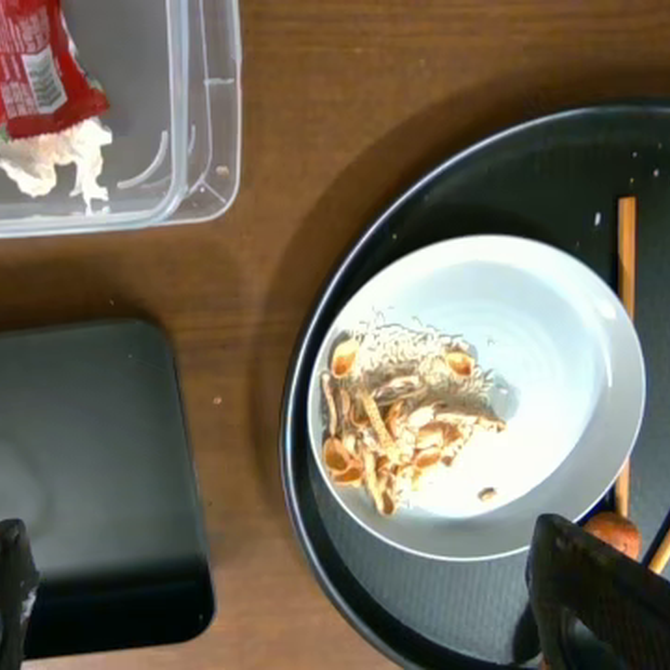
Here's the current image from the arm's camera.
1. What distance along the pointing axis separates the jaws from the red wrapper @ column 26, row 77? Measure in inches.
roughly 9.1 in
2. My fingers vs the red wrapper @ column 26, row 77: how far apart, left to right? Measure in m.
0.120 m left
